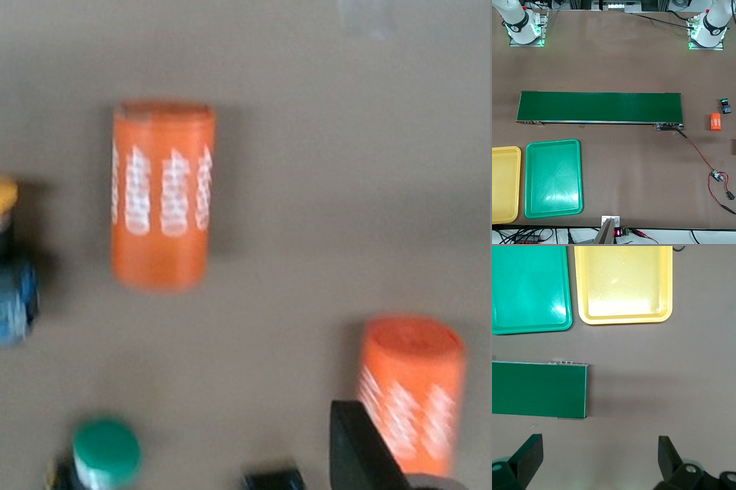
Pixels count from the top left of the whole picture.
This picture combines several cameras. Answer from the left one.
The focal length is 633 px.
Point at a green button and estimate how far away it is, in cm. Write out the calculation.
Position in the image: (101, 464)
Opposite edges: (88, 419), (122, 487)
Size in the image = √((122 - 88)² + (487 - 419)²) = 76 px
Actual size ≈ 4.0 cm
Depth = focal length × actual size / size in the image = 633 × 4.0 / 76 = 33.3 cm
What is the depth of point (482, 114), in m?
0.30
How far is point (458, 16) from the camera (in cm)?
28.5
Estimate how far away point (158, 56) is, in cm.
29.9
